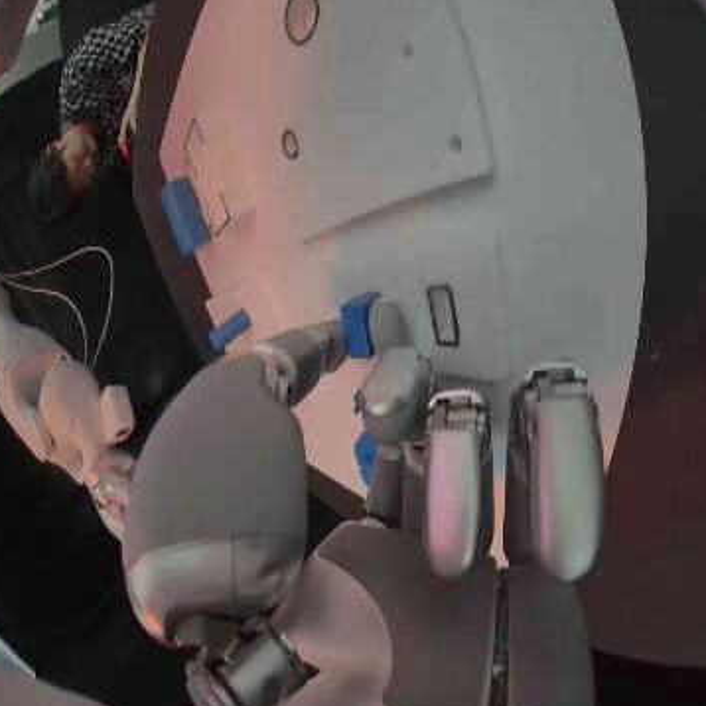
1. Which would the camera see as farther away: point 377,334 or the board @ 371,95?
point 377,334
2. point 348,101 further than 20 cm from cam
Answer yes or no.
no
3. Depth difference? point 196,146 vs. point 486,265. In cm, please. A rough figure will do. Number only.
6
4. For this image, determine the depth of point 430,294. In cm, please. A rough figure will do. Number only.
11
